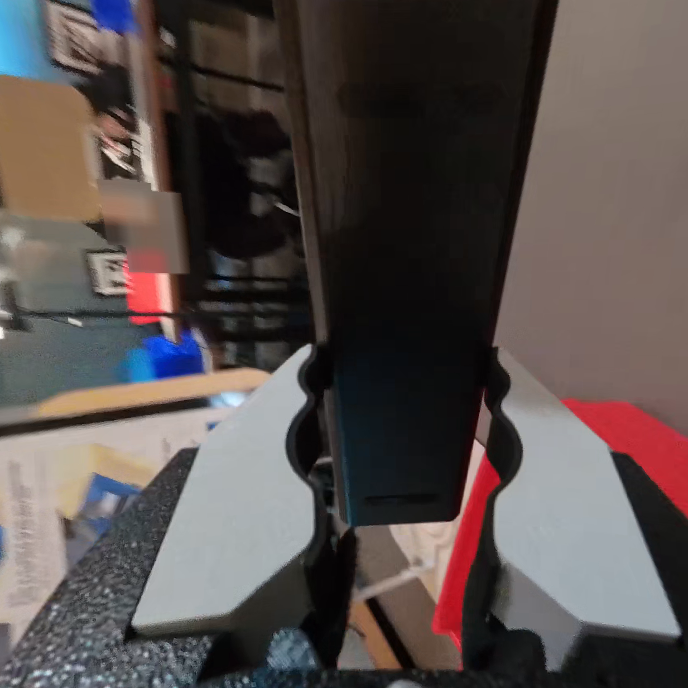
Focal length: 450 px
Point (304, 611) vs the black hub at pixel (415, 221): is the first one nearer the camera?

Yes

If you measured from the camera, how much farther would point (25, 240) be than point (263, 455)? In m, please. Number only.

3.356

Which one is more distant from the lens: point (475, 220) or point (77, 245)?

point (77, 245)

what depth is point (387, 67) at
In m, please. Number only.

0.089

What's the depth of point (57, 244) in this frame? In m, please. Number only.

3.495

